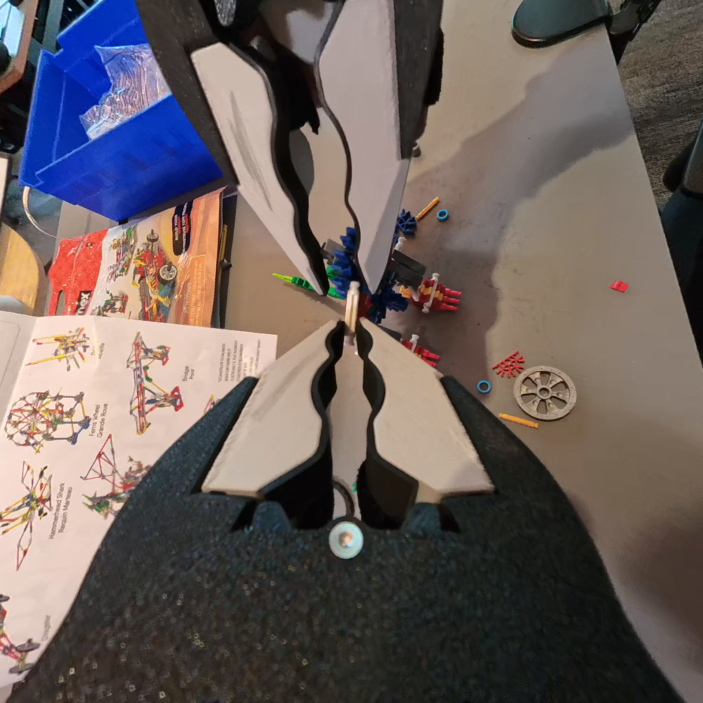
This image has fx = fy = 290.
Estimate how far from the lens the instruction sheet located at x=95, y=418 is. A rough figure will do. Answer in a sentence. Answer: The instruction sheet located at x=95, y=418 sits 17 centimeters from the camera.
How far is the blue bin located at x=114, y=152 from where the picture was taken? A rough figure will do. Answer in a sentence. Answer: Looking through the camera, the blue bin located at x=114, y=152 is about 32 centimeters away.
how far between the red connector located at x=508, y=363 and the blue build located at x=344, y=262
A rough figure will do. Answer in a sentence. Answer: In the real scene, the red connector located at x=508, y=363 and the blue build located at x=344, y=262 are separated by 16 centimeters, point to point.
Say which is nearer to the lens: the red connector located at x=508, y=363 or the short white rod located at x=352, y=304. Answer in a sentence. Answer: The red connector located at x=508, y=363 and the short white rod located at x=352, y=304 differ in depth, and the closer of them is the short white rod.
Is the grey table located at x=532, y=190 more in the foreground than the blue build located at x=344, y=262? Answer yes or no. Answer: No
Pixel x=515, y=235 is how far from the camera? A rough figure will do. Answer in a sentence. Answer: The camera sees pixel x=515, y=235 at a depth of 24 centimeters.
